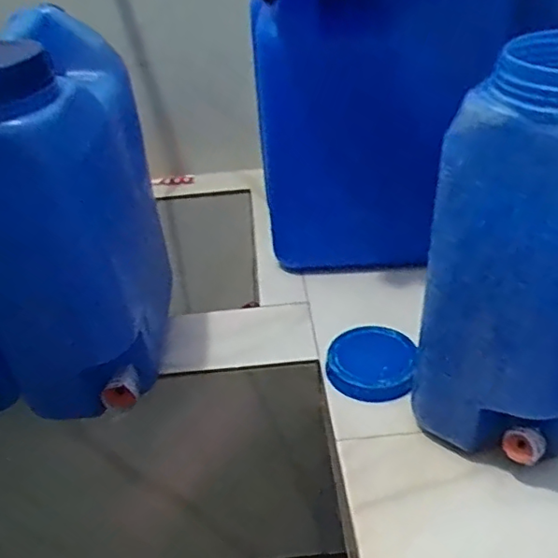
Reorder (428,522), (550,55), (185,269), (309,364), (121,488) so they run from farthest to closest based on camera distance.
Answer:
1. (185,269)
2. (121,488)
3. (309,364)
4. (428,522)
5. (550,55)

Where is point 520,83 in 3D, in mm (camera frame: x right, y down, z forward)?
(179, -144, 456)

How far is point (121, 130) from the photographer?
0.69 m

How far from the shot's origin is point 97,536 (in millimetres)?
954

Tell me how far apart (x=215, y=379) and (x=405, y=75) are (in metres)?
0.50

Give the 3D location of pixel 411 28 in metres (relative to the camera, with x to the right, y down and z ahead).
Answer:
(0.173, -0.326, 0.805)

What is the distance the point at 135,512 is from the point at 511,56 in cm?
85.9

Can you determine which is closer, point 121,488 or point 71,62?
point 71,62

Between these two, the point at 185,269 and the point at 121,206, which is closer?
the point at 121,206

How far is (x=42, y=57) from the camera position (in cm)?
54.7

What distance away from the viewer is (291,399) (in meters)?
0.83

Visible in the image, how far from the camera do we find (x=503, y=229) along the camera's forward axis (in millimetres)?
474

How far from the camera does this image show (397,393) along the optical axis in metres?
0.71

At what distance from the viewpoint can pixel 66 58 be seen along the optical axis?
1.967 ft

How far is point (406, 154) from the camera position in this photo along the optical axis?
3.005 ft

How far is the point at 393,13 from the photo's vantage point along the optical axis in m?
0.78

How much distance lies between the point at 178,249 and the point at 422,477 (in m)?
0.84

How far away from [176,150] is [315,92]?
63.0 cm

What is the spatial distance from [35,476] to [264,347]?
0.40 meters

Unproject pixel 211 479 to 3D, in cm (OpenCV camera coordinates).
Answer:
(-11.5, 34.4, 95.3)

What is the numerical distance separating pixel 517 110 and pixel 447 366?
0.855ft

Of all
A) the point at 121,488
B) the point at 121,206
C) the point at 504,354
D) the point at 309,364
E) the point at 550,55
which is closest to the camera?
the point at 550,55

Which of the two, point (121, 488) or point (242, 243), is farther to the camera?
point (242, 243)
